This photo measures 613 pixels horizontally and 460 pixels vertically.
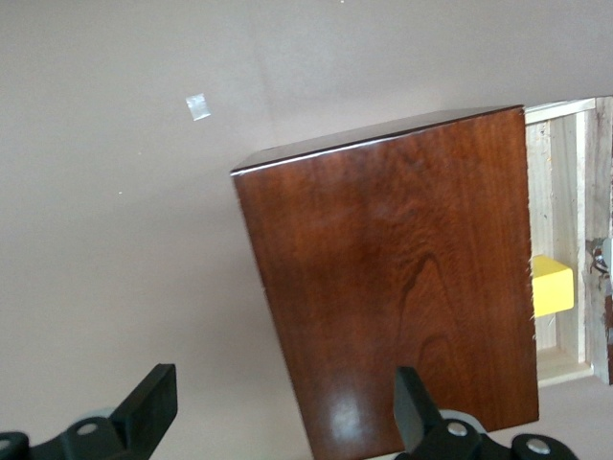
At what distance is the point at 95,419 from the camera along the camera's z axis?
115mm

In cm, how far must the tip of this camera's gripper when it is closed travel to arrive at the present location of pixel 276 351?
45.9

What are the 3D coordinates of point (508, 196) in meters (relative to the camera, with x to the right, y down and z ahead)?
(0.178, -0.033, 0.331)

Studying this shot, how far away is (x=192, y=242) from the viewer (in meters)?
0.55

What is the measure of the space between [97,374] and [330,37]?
2.045 ft

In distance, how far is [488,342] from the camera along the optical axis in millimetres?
375

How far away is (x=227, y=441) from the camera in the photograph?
65.1cm

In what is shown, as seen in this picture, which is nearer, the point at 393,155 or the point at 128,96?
the point at 393,155

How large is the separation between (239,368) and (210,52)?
18.69 inches

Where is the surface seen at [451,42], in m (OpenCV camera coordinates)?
(0.186, -0.250, 0.482)

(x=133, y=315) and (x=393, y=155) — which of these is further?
(x=133, y=315)

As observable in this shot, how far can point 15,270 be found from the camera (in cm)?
54.7

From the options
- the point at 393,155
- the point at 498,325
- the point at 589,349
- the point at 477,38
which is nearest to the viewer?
the point at 393,155

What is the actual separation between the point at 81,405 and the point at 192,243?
0.35 meters

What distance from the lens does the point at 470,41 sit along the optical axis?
482mm

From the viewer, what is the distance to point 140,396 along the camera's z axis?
125 millimetres

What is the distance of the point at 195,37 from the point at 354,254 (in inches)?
13.80

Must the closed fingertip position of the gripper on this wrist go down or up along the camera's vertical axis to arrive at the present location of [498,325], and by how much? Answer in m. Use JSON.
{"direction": "down", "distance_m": 0.029}

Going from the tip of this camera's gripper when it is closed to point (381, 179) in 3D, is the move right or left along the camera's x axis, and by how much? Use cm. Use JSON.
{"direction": "right", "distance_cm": 7.3}

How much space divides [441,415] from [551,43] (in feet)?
1.83

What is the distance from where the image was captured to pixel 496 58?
49.0 centimetres

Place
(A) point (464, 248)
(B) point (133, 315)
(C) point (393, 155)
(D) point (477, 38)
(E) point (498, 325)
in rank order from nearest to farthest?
(C) point (393, 155) → (A) point (464, 248) → (E) point (498, 325) → (D) point (477, 38) → (B) point (133, 315)

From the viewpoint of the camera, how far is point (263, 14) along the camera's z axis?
46.4 cm

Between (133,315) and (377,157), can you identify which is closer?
(377,157)

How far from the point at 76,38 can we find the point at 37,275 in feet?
1.11

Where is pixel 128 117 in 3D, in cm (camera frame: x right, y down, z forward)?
(-24.1, -15.6, 49.3)

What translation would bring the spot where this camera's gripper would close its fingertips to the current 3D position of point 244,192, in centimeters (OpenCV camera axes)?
(-4.6, -9.8, 15.7)
